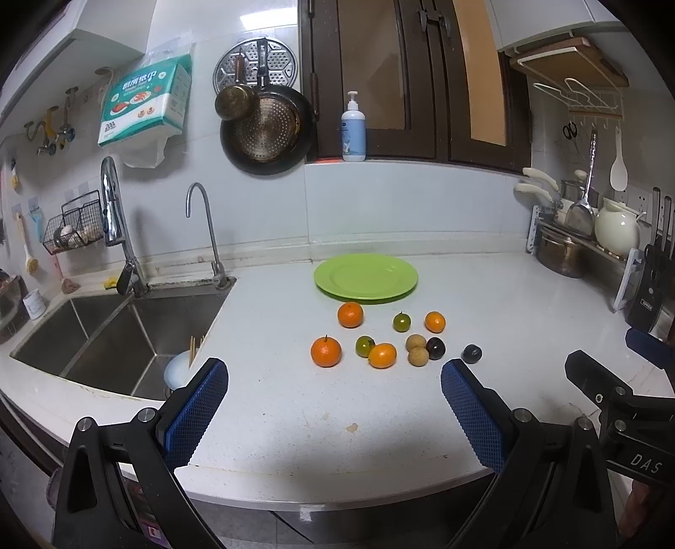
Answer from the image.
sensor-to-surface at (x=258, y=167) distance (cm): 53.8
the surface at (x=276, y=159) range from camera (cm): 52.2
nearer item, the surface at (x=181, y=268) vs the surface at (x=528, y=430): surface at (x=528, y=430)
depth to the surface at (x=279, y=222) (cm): 62.7
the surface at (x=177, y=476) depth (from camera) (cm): 17.4
